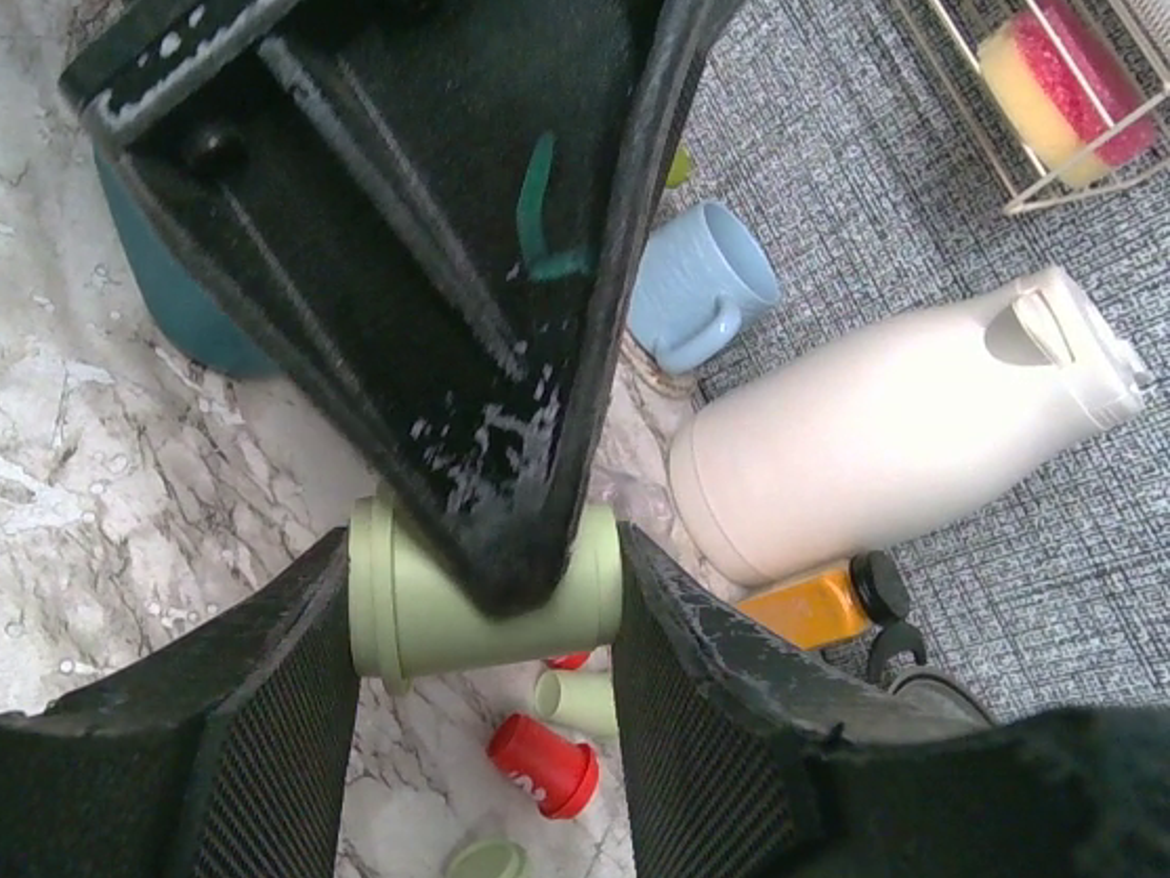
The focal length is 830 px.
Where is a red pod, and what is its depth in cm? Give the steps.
Location: (555, 769)
Opposite edges: (506, 720), (587, 802)
Apparent size = √((587 − 506)² + (802 − 720)²) = 115 px
Real size ≈ 5.0 cm
Distance from the camera = focal length × real size / apparent size = 830 × 5.0 / 115 = 36.1 cm
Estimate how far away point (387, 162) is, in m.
0.097
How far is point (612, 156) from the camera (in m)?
0.095
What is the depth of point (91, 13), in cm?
39.8
